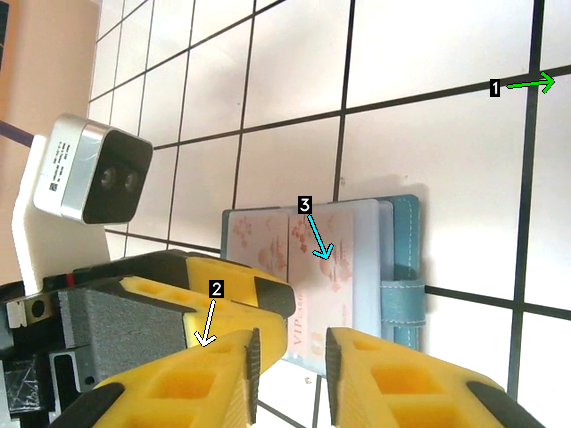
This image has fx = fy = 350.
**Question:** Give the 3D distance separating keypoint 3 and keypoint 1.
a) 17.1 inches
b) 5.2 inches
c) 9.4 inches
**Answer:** b

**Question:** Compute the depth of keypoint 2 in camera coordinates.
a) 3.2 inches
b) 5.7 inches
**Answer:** a

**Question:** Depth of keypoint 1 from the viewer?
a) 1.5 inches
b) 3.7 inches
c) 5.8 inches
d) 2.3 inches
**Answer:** c

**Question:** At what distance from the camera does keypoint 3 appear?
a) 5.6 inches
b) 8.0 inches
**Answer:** b

